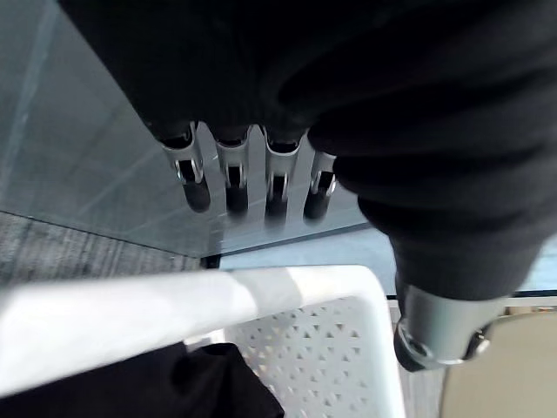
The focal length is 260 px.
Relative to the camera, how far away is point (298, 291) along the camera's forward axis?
0.396ft

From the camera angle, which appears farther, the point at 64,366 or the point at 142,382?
the point at 142,382

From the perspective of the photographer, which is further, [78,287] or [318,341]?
[318,341]

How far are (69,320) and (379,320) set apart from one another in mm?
150

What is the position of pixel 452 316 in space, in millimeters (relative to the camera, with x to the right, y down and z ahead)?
(61, 37, 97)

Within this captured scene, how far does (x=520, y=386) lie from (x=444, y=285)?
195 millimetres

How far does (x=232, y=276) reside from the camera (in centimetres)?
9.9

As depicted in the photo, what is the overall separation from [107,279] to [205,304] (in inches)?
1.18

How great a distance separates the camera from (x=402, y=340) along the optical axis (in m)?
0.134

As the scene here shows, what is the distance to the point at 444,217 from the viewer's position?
6.0cm

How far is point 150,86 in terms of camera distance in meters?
0.067

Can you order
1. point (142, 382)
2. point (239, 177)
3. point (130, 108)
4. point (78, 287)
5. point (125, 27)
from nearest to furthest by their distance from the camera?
point (125, 27) → point (78, 287) → point (142, 382) → point (239, 177) → point (130, 108)

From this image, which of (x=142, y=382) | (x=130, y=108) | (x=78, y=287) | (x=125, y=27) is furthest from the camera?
(x=130, y=108)

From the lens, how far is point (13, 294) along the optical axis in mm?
62

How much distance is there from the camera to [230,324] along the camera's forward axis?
98 millimetres

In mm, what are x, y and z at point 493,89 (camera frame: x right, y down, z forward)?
(36, -22, 45)

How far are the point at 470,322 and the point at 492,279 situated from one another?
0.114ft

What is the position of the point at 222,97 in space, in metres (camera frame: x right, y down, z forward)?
(-0.017, -0.032, 0.071)

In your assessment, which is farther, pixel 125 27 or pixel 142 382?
pixel 142 382

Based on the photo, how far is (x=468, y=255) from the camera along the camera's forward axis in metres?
0.067

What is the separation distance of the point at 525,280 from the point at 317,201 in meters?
0.095

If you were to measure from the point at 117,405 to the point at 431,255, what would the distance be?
4.87 inches

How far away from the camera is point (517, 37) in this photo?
0.038 metres
